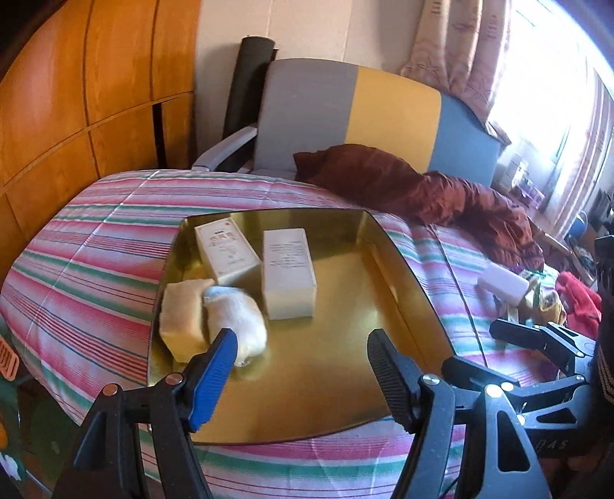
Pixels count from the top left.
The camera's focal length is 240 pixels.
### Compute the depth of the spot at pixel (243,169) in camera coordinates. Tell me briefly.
From the viewpoint of this photo, the spot at pixel (243,169) is 99.9 cm away.

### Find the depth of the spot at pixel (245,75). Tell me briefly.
From the viewpoint of this photo, the spot at pixel (245,75) is 78.4 cm away.

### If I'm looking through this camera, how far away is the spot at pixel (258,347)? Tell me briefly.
Measured from the camera, the spot at pixel (258,347) is 20.3 cm away.

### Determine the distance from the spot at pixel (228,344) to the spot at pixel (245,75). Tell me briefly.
The distance from the spot at pixel (228,344) to the spot at pixel (245,75) is 115.6 cm.

